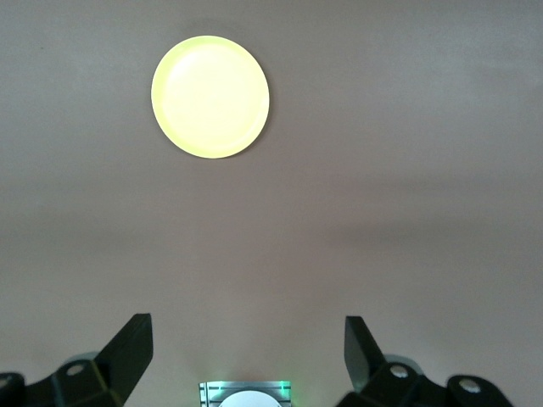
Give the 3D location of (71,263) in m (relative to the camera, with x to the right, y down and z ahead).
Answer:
(-0.377, 0.109, 0.607)

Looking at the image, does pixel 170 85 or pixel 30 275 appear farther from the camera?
pixel 30 275

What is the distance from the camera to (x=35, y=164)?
55.4cm

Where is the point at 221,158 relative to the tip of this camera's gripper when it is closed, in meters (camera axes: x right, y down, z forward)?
(-0.079, -0.139, 0.394)

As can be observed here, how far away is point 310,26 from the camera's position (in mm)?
504

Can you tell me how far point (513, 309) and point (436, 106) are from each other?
1.458 feet

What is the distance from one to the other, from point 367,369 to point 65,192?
0.61m

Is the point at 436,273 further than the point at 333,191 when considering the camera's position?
Yes

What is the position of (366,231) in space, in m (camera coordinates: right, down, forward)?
(0.169, 0.048, 0.600)

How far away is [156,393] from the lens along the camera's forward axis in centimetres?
69.4

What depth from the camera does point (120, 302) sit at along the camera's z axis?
0.63 m

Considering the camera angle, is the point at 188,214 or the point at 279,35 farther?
the point at 188,214

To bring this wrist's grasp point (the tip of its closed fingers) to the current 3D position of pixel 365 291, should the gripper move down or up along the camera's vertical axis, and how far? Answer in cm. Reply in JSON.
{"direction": "down", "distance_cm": 10.8}

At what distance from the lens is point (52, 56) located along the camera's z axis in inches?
19.99

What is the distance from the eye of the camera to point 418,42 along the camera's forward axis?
0.51m

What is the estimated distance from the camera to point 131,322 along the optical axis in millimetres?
138

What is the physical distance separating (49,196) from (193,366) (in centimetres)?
43.1

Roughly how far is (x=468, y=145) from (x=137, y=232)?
1.980ft

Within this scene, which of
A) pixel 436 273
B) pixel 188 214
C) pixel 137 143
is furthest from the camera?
pixel 436 273

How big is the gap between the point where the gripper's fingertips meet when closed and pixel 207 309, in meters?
0.51

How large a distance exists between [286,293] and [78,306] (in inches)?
15.94

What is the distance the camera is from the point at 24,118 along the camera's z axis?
1.749 feet

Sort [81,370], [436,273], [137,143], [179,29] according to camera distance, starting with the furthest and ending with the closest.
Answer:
[436,273]
[137,143]
[179,29]
[81,370]

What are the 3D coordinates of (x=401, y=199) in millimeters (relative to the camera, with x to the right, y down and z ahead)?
(229, -9, 585)

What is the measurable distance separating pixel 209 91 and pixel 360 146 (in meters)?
0.26

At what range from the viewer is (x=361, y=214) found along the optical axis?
1.940ft

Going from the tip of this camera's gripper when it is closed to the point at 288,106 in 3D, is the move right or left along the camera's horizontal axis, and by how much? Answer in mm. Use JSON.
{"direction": "right", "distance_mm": 36}
